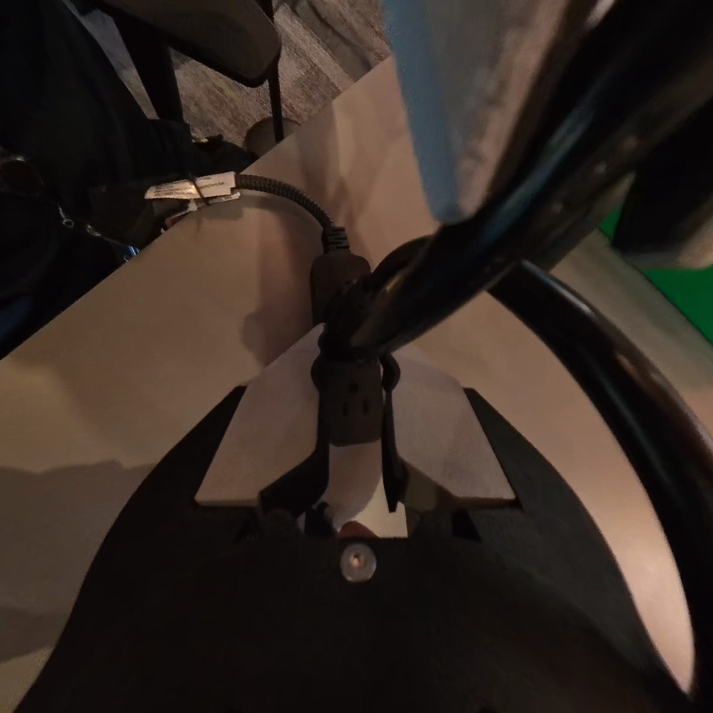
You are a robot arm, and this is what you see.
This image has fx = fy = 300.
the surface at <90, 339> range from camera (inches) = 7
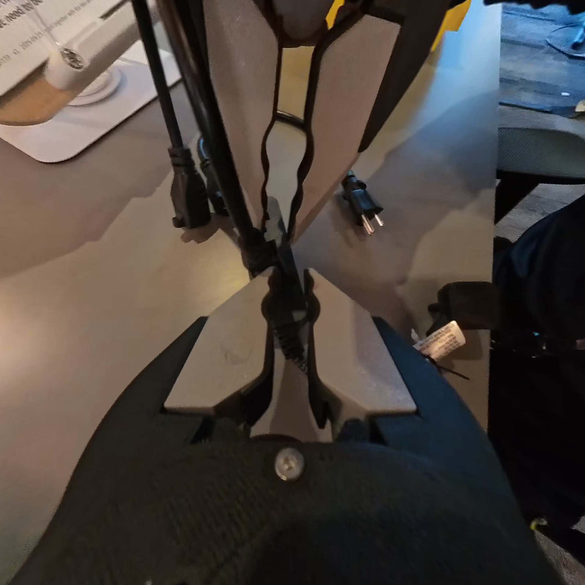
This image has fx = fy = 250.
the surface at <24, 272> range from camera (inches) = 9
